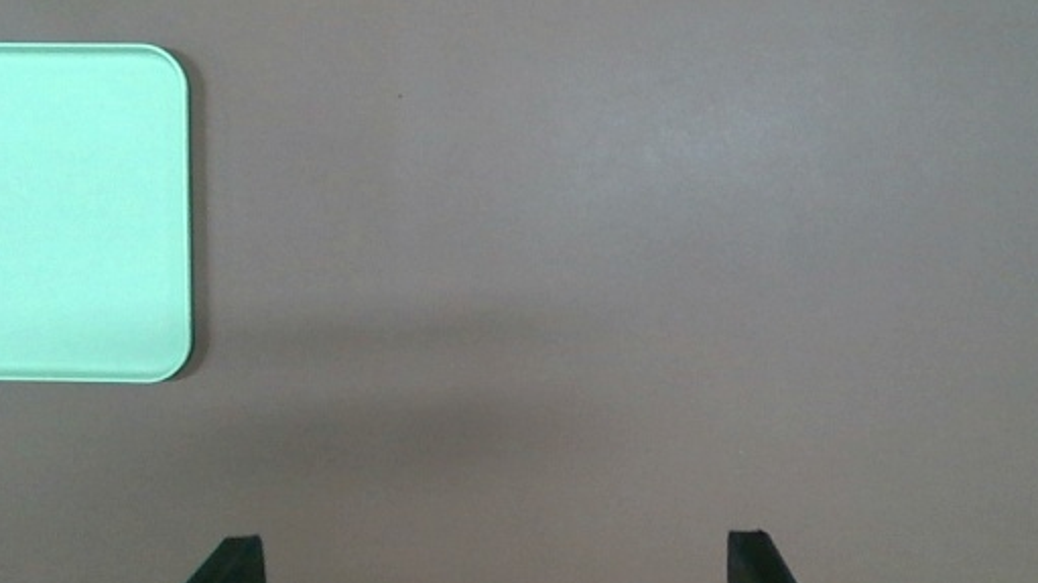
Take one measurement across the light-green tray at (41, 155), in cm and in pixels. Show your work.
Physical span ≈ 26.4 cm
Opposite edges: (42, 45), (42, 378)
Span in pixels = 378 − 45 = 333 px
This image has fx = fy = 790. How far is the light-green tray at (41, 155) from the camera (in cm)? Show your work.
Depth = focal length × physical span ÷ span in pixels = 790 × 26.4 ÷ 333 = 62.6 cm
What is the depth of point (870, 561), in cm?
62.4
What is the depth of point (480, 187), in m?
0.61
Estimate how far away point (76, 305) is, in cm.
62.2
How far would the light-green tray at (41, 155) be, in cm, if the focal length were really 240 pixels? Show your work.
Depth = focal length × physical span ÷ span in pixels = 240 × 26.4 ÷ 333 = 19.0 cm
